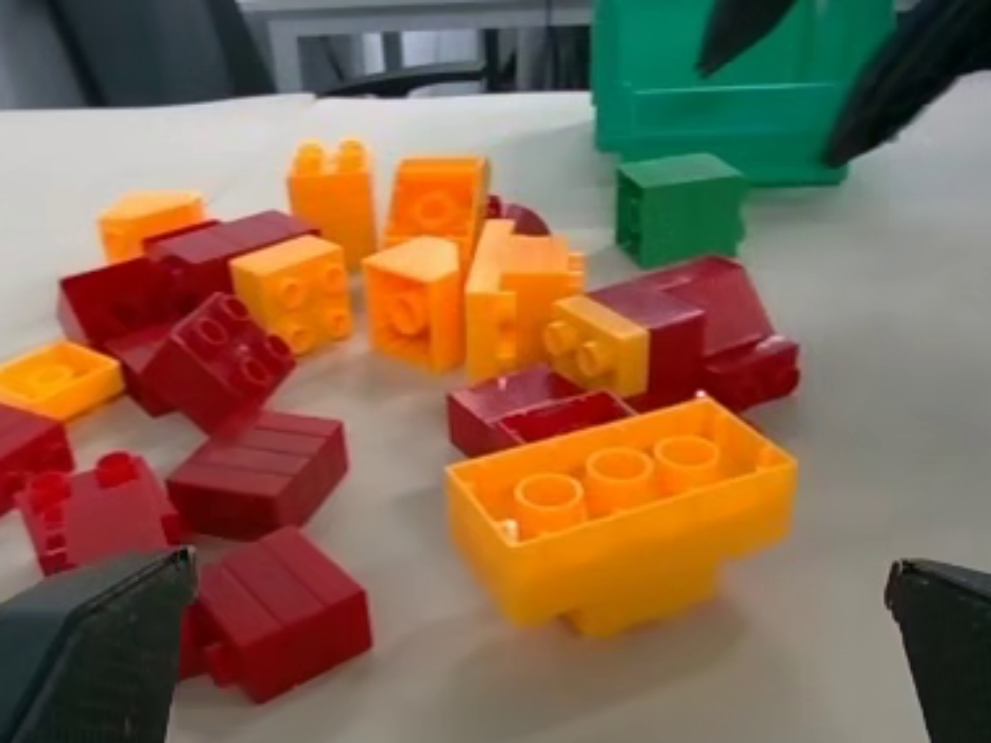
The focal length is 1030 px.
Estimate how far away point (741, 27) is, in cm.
35.3
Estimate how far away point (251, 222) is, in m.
0.364
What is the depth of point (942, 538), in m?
0.240
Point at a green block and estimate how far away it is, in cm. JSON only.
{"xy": [676, 202], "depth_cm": 37.1}
